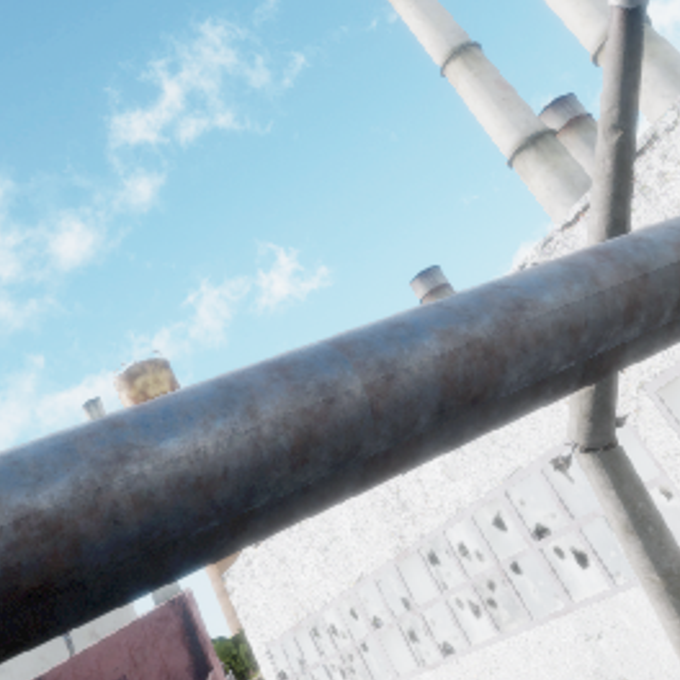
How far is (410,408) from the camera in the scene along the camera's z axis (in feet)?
13.0

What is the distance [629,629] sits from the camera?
1604cm

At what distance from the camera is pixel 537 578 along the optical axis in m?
28.1

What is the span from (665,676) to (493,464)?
432 cm

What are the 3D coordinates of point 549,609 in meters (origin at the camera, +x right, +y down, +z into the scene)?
(6.21, 7.91, 28.04)

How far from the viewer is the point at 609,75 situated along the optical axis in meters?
6.10

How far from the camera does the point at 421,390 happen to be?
13.1 ft

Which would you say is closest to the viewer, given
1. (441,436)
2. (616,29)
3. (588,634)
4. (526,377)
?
(526,377)

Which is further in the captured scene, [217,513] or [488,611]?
[488,611]

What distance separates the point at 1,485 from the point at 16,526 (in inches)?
6.4

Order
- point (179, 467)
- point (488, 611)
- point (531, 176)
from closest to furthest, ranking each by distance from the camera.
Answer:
point (179, 467) → point (488, 611) → point (531, 176)

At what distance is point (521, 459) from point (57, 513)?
573 inches

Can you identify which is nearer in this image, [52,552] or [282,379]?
[52,552]

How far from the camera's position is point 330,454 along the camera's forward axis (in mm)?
3751

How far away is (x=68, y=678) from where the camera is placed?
44.1 ft

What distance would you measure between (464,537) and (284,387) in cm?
3443

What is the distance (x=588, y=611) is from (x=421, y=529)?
15.0 ft

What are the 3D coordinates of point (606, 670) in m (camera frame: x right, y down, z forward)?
(4.68, 5.76, 16.87)

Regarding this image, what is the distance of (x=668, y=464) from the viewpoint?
46.4 feet

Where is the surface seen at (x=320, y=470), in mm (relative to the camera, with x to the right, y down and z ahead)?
(-107, 535, 3764)

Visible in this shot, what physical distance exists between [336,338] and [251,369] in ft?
1.57

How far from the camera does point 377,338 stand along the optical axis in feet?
13.1

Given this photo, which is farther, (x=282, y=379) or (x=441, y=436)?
(x=441, y=436)
